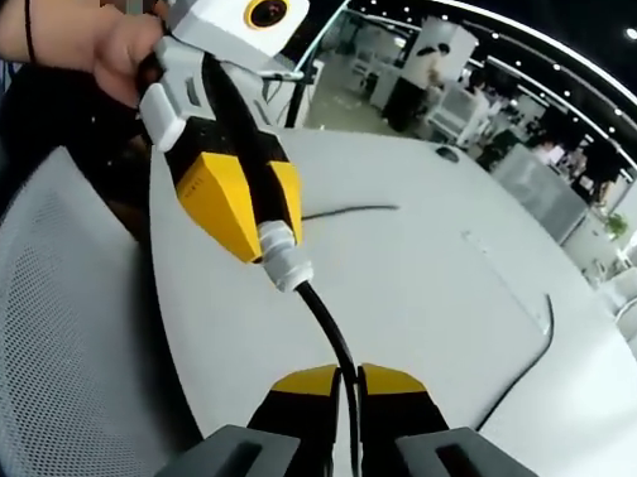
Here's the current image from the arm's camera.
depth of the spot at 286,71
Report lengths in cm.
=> Approx. 53.6 centimetres
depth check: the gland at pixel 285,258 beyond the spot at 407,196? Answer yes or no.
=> No
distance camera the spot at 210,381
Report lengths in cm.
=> Approx. 22.0 centimetres
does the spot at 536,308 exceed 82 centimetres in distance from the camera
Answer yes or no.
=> No
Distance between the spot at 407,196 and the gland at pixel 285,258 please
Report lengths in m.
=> Approx. 0.528 metres
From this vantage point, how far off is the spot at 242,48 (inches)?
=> Approx. 5.2 inches
